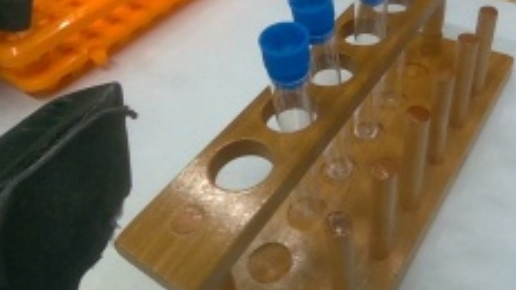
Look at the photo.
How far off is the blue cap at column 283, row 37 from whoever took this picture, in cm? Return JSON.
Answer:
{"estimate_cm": 16.2}
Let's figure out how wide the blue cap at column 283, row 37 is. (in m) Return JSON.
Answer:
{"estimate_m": 0.014}
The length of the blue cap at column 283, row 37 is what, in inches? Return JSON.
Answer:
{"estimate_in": 0.8}
